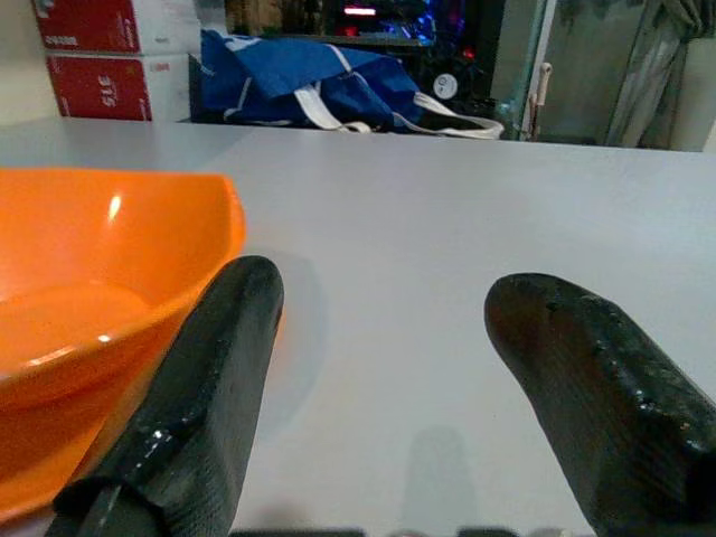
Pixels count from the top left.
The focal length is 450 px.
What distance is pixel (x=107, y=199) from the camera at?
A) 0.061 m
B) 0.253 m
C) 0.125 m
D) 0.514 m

B

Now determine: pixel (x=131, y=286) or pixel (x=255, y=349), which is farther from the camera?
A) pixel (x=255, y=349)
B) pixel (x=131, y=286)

B

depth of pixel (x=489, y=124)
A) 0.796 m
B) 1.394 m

A

